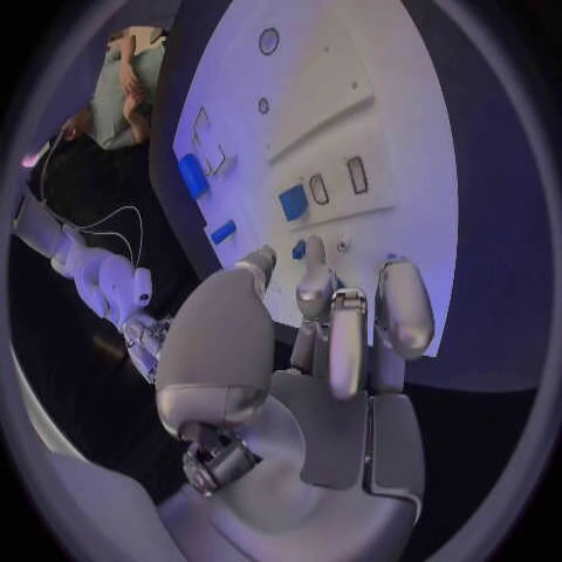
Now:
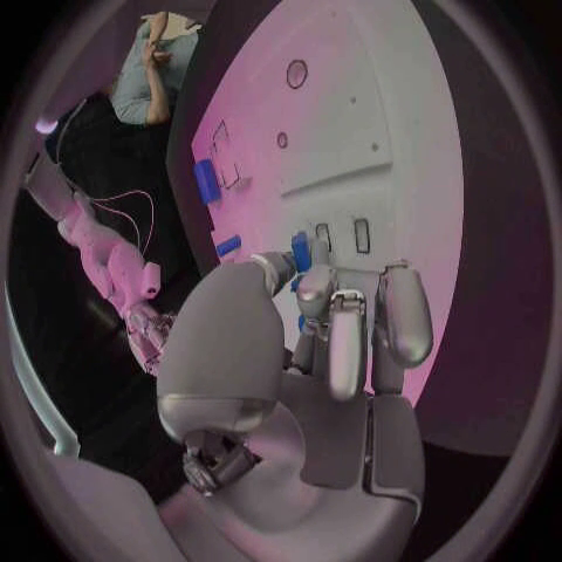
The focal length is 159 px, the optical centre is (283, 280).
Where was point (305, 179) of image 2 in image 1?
[291, 136]
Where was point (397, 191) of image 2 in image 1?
[384, 123]
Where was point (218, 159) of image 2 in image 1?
[201, 148]
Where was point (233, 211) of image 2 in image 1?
[223, 196]
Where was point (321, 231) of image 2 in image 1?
[315, 183]
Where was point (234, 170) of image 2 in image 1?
[219, 152]
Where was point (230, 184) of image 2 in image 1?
[216, 168]
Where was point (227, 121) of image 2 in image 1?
[206, 106]
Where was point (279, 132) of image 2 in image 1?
[259, 99]
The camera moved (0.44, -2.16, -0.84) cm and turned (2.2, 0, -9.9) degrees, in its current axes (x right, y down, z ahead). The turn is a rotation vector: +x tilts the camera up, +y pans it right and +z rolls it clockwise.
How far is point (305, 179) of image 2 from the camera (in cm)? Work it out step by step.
Same point in image 1: (291, 136)
Lens distortion: too large to triangulate
Depth by eye ≈ 12.9 cm
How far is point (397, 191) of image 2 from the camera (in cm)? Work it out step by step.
Same point in image 1: (384, 123)
Lens distortion: too large to triangulate
Depth by eye ≈ 8.9 cm
